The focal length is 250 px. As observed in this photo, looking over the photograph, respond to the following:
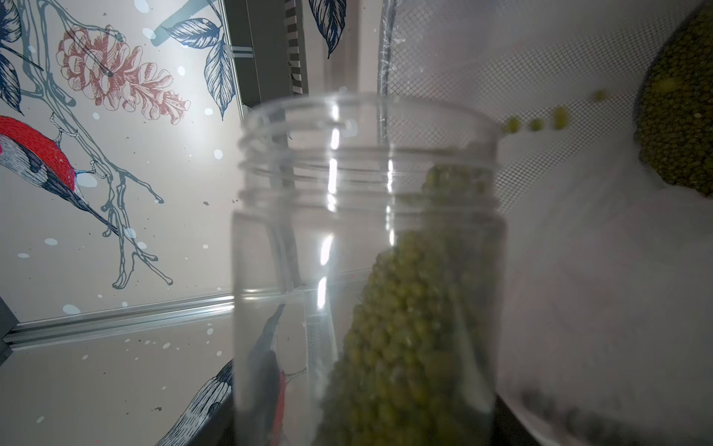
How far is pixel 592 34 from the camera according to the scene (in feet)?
0.640

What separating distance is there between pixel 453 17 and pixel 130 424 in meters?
0.670

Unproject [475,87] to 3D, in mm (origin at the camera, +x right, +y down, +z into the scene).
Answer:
(97, -98, 202)

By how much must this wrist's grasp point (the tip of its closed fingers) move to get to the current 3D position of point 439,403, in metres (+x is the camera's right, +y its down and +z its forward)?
(0.020, -0.009, -0.036)

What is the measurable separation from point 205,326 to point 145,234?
0.221 metres

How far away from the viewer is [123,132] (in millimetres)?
424

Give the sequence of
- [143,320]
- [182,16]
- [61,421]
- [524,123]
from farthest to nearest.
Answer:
[143,320] → [61,421] → [182,16] → [524,123]

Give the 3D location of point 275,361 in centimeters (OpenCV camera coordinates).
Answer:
(-3.8, 6.4, 12.0)

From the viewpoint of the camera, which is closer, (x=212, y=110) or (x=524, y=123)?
(x=524, y=123)

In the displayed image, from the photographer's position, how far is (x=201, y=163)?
46.8 cm

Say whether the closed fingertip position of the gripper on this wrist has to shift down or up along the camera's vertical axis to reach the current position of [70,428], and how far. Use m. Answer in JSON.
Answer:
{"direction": "down", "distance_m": 0.269}

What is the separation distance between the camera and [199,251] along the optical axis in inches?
21.26

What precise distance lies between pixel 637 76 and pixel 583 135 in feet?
0.236

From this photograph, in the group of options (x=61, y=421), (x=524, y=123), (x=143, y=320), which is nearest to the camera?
(x=524, y=123)

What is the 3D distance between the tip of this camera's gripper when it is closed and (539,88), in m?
0.246

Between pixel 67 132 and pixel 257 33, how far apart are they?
40.0 centimetres

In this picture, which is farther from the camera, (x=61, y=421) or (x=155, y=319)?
(x=155, y=319)

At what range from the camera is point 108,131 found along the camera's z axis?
0.419 meters

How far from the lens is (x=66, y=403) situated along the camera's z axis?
1.423 feet

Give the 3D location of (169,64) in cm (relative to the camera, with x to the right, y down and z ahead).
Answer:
(-29.4, -22.8, 39.6)

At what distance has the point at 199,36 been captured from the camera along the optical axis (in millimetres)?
389

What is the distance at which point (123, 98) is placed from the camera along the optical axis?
1.323 feet

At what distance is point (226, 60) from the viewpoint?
1.344ft

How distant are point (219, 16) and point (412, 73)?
36.6cm

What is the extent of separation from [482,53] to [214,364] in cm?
61.8

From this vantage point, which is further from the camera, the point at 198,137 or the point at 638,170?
the point at 198,137

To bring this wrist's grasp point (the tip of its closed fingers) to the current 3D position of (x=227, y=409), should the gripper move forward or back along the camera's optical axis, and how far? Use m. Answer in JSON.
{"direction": "back", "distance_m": 0.028}
